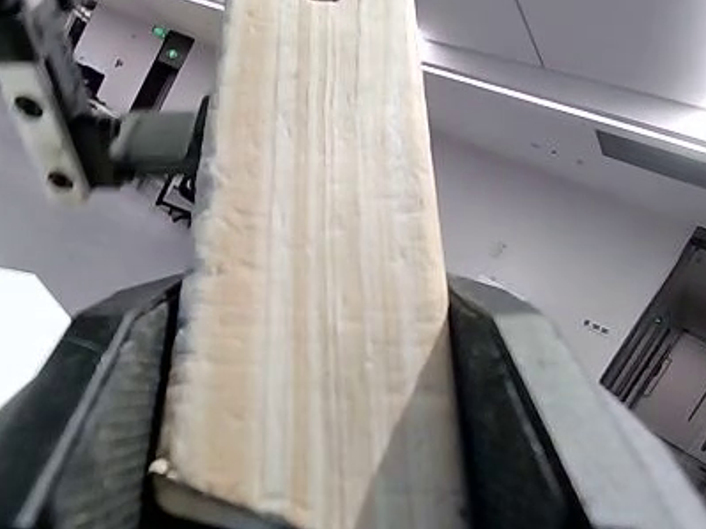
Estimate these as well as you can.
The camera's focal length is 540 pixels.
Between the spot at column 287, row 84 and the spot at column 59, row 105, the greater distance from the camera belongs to the spot at column 59, row 105.
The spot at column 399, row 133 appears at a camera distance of 9.7 centimetres.
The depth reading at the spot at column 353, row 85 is 10.0 centimetres.
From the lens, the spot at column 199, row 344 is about 7.6 centimetres away.
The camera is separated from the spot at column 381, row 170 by 9.3 centimetres.
